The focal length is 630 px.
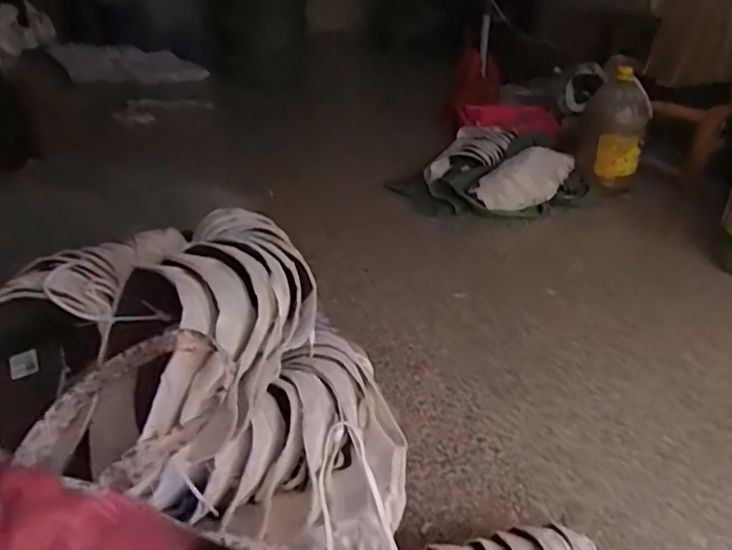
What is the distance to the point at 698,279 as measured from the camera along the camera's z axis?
1517 millimetres

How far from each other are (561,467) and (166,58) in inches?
68.47

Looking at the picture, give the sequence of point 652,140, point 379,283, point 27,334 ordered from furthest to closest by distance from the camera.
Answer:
1. point 652,140
2. point 379,283
3. point 27,334

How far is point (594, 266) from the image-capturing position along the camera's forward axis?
1.56 m

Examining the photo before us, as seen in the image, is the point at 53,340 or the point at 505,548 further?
the point at 505,548

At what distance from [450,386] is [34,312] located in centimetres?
74.0

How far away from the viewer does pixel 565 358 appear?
48.79 inches

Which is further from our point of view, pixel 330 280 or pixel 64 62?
pixel 64 62

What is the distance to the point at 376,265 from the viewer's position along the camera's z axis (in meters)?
1.40

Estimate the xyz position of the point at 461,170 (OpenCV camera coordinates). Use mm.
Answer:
(270, -295, 1758)

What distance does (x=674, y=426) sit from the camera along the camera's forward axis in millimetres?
1081

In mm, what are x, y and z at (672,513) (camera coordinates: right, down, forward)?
(472, 368, 938)

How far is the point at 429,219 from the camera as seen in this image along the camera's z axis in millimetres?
1643

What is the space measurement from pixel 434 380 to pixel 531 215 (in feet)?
2.35

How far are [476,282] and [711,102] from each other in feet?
3.64

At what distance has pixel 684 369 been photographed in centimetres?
121.0

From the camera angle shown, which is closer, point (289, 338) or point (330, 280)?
point (289, 338)

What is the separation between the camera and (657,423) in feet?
3.58

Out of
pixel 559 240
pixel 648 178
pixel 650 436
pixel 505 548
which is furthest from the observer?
pixel 648 178

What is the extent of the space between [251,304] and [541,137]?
1.50 meters

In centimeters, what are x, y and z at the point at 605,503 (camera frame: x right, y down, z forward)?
(37.6, 35.8, 96.2)

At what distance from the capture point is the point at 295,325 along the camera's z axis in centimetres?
64.8

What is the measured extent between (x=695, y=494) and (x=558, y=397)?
27.0 cm
